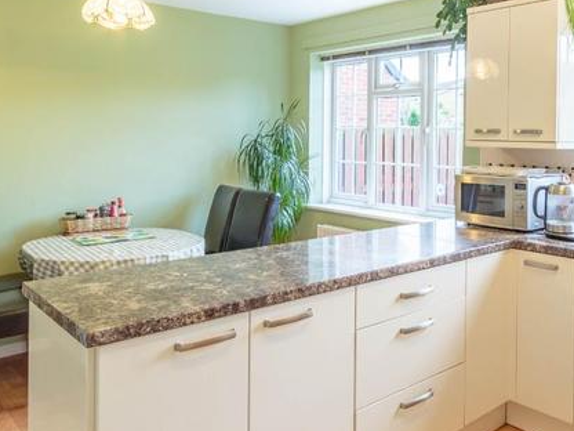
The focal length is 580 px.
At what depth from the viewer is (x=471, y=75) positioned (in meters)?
3.07

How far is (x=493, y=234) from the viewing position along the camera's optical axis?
2644mm

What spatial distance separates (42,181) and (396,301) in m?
2.94

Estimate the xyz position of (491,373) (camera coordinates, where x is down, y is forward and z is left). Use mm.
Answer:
(690, 2482, -907)

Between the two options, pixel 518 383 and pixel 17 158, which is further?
pixel 17 158

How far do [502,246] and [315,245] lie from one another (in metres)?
0.82

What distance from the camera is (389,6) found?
4028 mm

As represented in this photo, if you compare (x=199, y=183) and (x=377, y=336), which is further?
(x=199, y=183)

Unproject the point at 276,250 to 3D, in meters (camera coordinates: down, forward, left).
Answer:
(0.12, 2.34, 0.01)

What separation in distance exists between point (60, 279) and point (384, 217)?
103 inches

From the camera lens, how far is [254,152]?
4.90m

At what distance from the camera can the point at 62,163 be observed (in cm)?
433

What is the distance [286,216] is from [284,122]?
2.74ft

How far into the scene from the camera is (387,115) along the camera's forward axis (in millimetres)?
4458

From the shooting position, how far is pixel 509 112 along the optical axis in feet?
9.40

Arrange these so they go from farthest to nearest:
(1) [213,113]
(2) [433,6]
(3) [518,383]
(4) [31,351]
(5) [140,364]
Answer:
(1) [213,113], (2) [433,6], (3) [518,383], (4) [31,351], (5) [140,364]

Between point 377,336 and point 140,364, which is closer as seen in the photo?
point 140,364

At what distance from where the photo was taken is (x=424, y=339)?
2202 mm

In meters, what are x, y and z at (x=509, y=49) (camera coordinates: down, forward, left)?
(-0.88, 2.81, -1.18)

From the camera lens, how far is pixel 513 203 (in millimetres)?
2651

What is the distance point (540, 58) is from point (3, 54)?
3.28m

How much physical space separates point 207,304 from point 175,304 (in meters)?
0.08

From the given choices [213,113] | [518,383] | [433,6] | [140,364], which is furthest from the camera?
[213,113]
